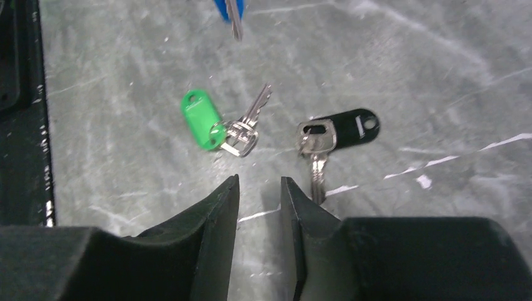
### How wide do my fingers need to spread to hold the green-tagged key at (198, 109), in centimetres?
2.2

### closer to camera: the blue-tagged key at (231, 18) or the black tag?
black tag

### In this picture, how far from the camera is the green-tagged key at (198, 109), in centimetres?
19.0

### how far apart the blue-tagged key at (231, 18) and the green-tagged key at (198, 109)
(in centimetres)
7.5

